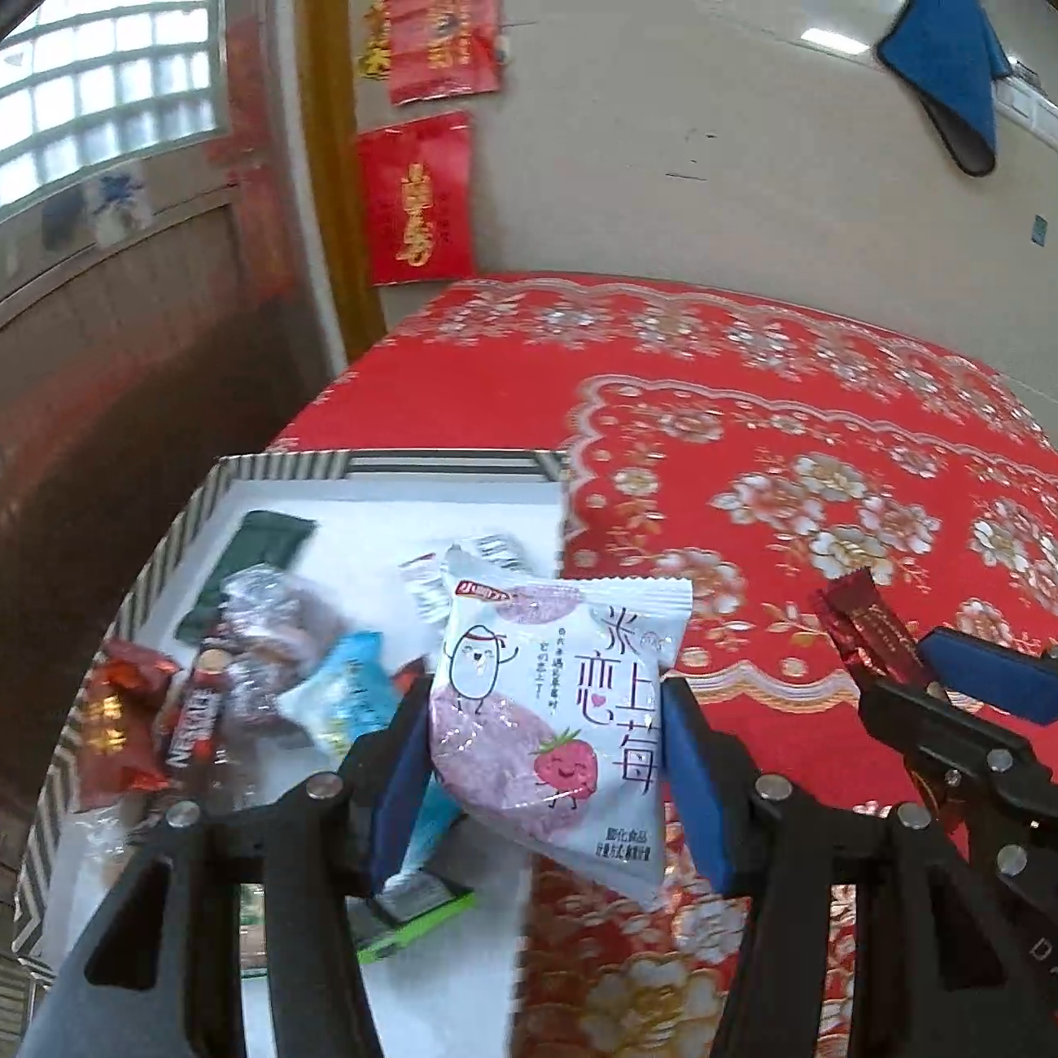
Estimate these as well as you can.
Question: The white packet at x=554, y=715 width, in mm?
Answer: Roughly 51 mm.

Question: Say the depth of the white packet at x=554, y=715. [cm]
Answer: About 10.3 cm from the camera.

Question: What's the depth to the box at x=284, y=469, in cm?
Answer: About 27.2 cm.

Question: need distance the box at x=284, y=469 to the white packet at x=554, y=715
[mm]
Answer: ~250 mm

